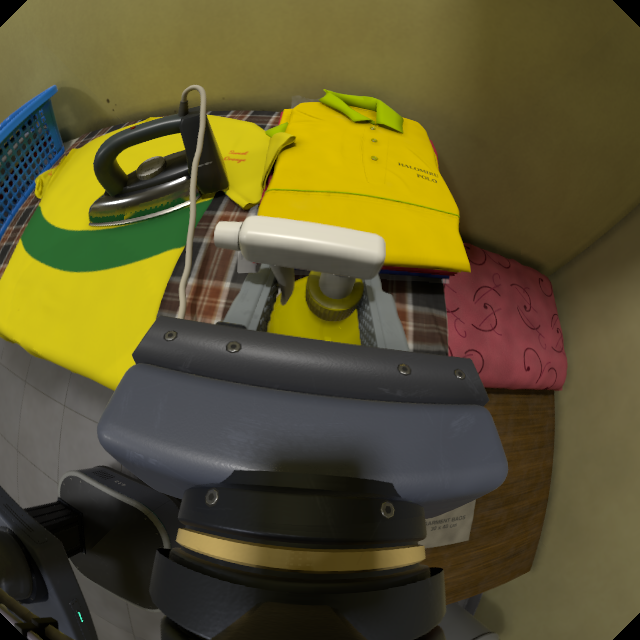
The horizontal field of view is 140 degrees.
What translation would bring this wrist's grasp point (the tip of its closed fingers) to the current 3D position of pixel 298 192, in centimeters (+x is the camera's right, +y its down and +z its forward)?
(-2.4, -11.2, 10.5)

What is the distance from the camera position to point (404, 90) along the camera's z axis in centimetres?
37.2

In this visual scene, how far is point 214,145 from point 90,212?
0.220m

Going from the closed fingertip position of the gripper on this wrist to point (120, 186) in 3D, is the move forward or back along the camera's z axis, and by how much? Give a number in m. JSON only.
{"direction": "forward", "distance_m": 0.090}

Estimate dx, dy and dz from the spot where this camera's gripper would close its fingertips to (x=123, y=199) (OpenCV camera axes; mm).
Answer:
(-273, -137, 102)

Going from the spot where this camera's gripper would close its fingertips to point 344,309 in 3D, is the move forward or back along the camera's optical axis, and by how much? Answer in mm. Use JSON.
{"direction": "back", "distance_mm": 30}

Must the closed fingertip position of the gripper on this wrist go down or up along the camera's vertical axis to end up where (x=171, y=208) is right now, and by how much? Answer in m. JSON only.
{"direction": "up", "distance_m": 0.126}

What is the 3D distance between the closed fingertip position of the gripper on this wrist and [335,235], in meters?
0.061

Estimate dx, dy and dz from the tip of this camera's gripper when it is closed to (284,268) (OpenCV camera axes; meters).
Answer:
(-0.017, 0.005, -0.040)

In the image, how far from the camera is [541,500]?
0.533 meters

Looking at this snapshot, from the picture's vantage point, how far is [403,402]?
0.068 m

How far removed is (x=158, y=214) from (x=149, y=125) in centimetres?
12.8

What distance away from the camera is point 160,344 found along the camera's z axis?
6.6 cm

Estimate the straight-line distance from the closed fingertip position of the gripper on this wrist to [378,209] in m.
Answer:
0.159

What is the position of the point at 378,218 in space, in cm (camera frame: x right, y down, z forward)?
(6.4, -11.0, 26.5)

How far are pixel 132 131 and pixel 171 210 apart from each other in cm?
12.9

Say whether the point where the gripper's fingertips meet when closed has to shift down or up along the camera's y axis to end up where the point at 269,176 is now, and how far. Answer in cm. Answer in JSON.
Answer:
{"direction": "up", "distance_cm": 16.5}

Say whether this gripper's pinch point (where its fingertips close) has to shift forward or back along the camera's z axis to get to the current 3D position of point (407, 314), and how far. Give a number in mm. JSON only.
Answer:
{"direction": "forward", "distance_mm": 130}

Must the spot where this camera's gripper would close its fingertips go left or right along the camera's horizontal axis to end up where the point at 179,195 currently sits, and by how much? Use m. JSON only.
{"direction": "left", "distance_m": 0.191}

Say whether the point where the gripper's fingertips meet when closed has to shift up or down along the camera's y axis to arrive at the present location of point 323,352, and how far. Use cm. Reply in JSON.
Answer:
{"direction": "down", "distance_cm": 3.9}
